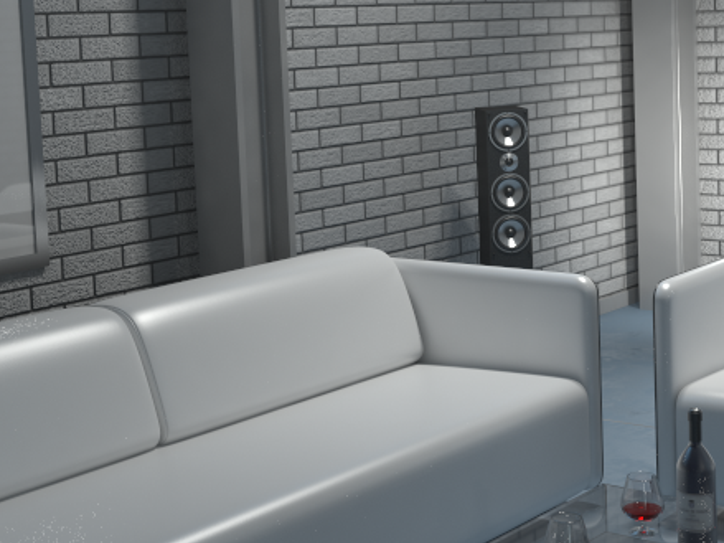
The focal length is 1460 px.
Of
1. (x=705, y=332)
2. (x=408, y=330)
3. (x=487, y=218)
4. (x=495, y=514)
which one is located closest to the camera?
(x=495, y=514)

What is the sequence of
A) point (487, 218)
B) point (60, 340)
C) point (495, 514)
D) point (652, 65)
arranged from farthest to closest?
point (652, 65), point (487, 218), point (495, 514), point (60, 340)

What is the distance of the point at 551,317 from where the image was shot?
162 inches

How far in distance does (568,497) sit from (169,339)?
1184 millimetres

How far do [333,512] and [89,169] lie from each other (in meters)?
1.62

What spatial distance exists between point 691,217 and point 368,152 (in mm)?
2099

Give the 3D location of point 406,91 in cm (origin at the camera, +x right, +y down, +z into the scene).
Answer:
(17, -69, 557)

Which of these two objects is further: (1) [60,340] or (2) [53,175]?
(2) [53,175]

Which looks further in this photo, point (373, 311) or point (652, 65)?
point (652, 65)

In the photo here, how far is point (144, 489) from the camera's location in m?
3.26

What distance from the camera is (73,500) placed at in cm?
322

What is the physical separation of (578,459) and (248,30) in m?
1.68

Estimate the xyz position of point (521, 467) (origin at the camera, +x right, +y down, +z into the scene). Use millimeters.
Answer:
(412, 502, 3816)

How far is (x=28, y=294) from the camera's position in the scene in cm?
428

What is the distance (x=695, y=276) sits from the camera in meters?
4.01

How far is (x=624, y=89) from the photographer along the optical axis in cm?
683

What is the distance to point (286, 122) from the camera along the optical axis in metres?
4.62

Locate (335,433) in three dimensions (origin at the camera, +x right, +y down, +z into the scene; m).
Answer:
(-0.06, 0.39, 3.63)

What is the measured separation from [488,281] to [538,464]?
0.60 metres

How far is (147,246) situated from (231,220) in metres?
0.30

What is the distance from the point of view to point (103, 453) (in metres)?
3.46

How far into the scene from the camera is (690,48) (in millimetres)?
6718

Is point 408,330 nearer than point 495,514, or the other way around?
point 495,514
